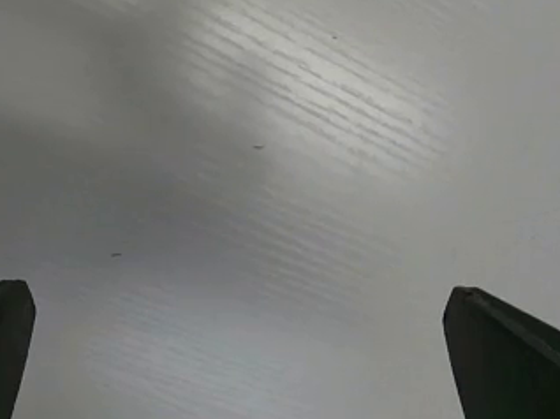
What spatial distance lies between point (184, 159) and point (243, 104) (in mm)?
30

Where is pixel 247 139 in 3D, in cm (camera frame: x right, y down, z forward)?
(-1.2, -2.6, 25.6)

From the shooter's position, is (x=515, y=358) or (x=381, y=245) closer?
(x=515, y=358)

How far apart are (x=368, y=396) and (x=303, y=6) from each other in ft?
0.525

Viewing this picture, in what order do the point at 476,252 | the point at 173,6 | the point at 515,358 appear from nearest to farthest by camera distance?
the point at 515,358, the point at 173,6, the point at 476,252

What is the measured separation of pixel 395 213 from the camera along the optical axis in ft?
0.896

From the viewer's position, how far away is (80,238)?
25.4cm

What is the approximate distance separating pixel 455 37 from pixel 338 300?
0.360 ft

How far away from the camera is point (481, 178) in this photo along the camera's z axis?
276mm

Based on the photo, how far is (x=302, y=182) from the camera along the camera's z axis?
0.263 meters

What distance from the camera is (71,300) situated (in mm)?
260

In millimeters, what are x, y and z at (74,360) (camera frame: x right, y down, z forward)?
(-80, 59, 266)

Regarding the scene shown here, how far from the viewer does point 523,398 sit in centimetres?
11.2

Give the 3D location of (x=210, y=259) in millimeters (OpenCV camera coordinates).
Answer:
(-27, 19, 265)

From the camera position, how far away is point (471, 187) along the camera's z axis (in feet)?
0.905

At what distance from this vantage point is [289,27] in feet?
0.814

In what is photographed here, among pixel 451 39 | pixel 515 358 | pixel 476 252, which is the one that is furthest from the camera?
pixel 476 252

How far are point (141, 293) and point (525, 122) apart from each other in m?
0.162

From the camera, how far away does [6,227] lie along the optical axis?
0.815 feet

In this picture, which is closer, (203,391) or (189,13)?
(189,13)

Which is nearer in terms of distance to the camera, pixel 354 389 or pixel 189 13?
pixel 189 13

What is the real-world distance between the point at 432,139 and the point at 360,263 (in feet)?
0.181

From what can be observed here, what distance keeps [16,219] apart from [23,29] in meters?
0.068
